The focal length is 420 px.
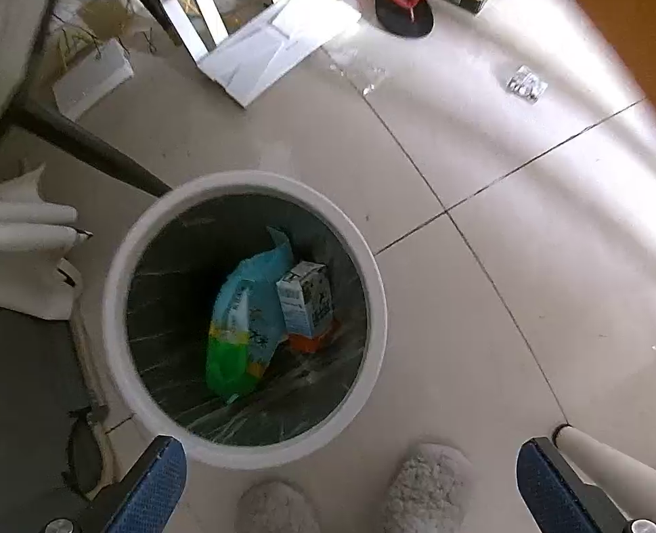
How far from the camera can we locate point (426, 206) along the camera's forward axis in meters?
0.59

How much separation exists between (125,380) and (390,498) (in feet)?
1.25

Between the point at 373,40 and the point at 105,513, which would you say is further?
the point at 373,40

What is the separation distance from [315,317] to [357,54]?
1.479ft

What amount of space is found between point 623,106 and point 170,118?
79.0cm

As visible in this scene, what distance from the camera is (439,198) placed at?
1.922 feet

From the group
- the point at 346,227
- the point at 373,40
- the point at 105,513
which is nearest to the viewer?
the point at 105,513

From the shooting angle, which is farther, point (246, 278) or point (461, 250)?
point (461, 250)

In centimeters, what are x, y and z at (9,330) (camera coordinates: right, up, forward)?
(-45.3, -7.2, 46.1)

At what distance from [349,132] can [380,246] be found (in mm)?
181

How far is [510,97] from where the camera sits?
59.6cm

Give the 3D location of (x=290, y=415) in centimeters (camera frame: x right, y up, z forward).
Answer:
(-3.5, -13.5, 36.4)

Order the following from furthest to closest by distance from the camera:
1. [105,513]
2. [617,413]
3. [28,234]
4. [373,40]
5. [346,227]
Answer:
[373,40], [617,413], [28,234], [346,227], [105,513]

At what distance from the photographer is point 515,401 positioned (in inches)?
21.32

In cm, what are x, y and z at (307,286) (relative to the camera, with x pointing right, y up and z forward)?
(-2.0, -1.9, 40.6)

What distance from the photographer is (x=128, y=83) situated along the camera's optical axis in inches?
25.79

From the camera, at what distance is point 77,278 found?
1.960ft

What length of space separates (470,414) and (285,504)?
0.29m

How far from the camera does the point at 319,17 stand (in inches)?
24.18

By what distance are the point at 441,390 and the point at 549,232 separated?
288mm

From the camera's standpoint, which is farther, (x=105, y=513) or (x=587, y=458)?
(x=587, y=458)

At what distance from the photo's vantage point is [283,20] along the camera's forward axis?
1.997 ft

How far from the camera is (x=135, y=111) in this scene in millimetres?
646
